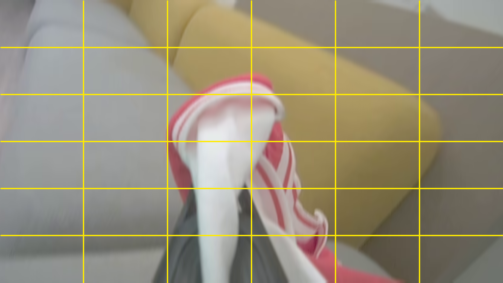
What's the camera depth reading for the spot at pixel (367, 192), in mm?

723

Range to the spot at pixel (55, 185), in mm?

417

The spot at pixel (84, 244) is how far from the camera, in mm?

405

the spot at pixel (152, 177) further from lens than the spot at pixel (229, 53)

no

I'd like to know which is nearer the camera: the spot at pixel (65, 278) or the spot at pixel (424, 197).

spot at pixel (65, 278)

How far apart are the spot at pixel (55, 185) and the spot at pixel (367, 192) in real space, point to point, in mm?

650

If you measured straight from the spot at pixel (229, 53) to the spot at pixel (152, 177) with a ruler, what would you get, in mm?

695

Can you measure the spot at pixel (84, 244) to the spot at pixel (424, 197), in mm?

825

